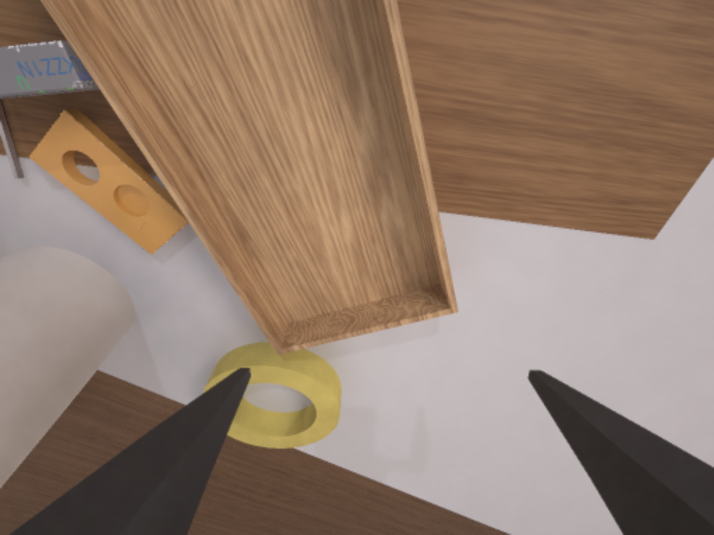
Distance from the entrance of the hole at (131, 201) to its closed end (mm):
4
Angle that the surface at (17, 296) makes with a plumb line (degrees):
3
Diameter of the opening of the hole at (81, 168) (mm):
19
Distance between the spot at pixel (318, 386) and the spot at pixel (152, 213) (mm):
166
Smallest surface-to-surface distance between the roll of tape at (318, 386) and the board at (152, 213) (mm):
98
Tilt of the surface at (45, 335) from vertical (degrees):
3
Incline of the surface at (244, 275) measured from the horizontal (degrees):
90
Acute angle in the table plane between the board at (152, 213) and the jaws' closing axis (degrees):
54
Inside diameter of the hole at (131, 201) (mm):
19
